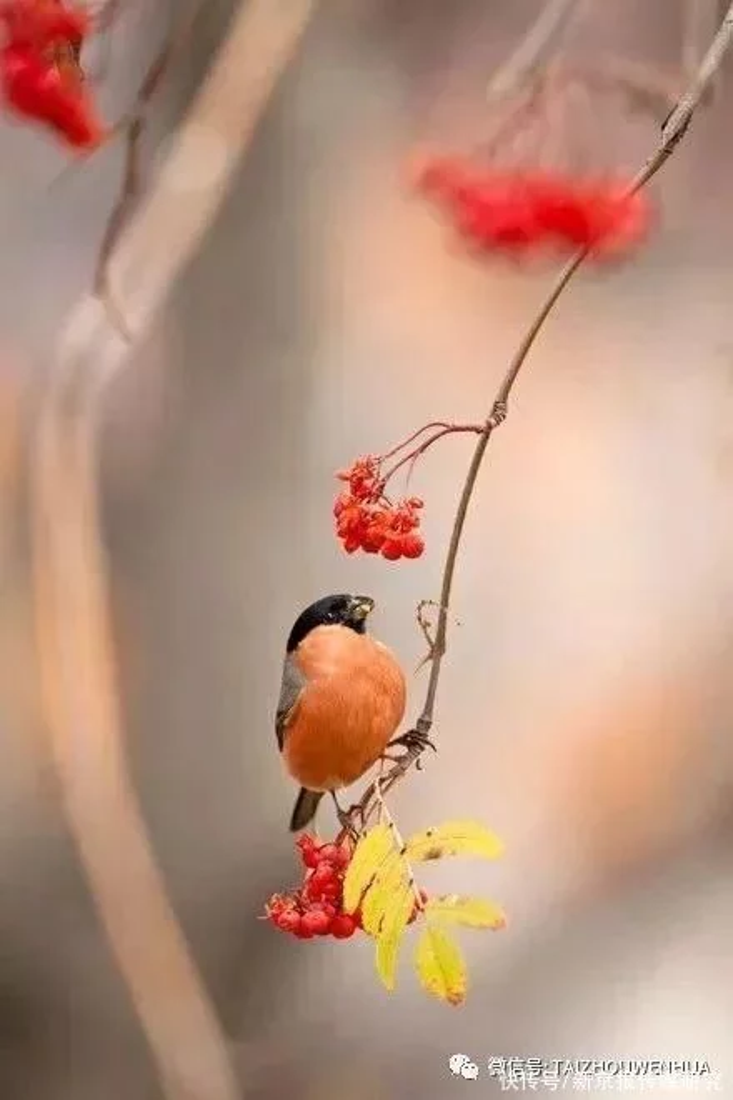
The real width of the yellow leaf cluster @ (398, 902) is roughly 7.5 centimetres.
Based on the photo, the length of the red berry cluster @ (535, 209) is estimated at 10.6 centimetres.
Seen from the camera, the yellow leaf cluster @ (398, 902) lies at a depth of 92.1 centimetres.
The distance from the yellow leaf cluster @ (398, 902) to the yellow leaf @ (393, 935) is 1.6 centimetres.
